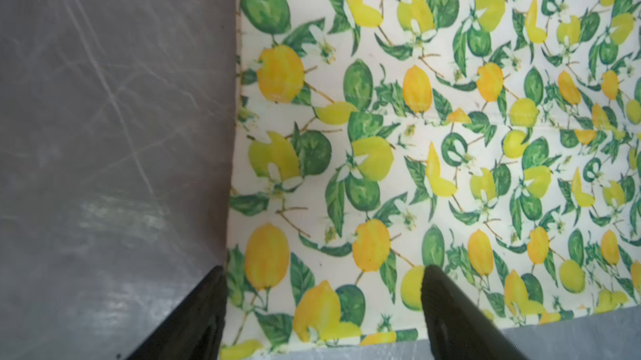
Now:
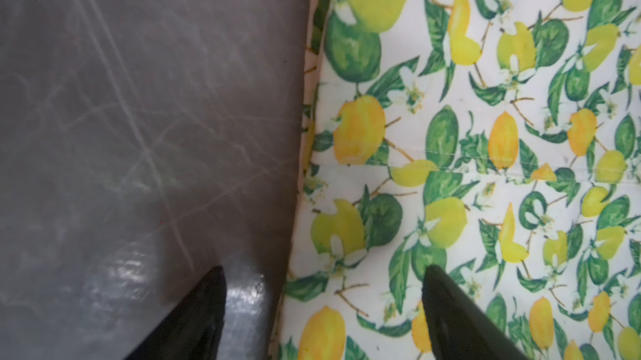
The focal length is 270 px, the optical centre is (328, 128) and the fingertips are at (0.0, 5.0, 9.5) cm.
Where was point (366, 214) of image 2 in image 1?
[299, 147]
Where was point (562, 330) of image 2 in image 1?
[502, 261]
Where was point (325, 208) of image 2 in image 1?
[259, 136]
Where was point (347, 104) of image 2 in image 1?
[266, 50]
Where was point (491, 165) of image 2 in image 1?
[408, 109]
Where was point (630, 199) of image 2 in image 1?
[548, 140]
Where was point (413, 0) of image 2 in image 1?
out of view
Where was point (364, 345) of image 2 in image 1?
[308, 262]
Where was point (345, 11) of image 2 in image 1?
out of view
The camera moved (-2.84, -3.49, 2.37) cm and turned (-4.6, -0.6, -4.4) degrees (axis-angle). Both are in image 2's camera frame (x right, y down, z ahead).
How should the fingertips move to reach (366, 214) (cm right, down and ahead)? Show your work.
In image 1: (299, 147)
Lens distortion: small
With the camera's turn undone = (299, 147) rotated by (4.6, 0.6, 4.4) degrees = (301, 123)
Parallax in y = 123 - 214 = -91 px
Pixels from centre = 123 - 128 = -5 px
Depth = (focal length × move down - pixels from centre × move ahead) / parallax = (270 × (-3.49) - (-5) × 2.37) / (-91) = (-942.3 - (-11.85)) / (-91) = -930.45 / (-91) = 10.2 cm
Right of the camera ≈ 1.4 cm
Down from the camera ≈ 3.1 cm
From the fingertips = (right, down, depth) - fingertips = (1.4, 3.1, 10.2) - (0.0, 5.0, 9.5) = (1.4, -1.9, 0.7) cm
Would the fingertips close on that exact spot? maybe
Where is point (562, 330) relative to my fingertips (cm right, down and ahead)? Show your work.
In image 1: (502, 261)
Lens distortion: small
With the camera's turn undone = (502, 261) rotated by (4.6, 0.6, 4.4) degrees = (490, 248)
Parallax in y = 248 - 330 = -82 px
Pixels from centre = 248 - 128 = 120 px
Depth = (focal length × move down - pixels from centre × move ahead) / parallax = (270 × (-3.49) - 120 × 2.37) / (-82) = (-942.3 - 284.4) / (-82) = -1226.7 / (-82) = 15.0 cm
Right of the camera ≈ 13.0 cm
Down from the camera ≈ 10.6 cm
From the fingertips = (right, down, depth) - fingertips = (13.0, 10.6, 15.0) - (0.0, 5.0, 9.5) = (13.0, 5.6, 5.5) cm
Would the fingertips close on that exact spot? no
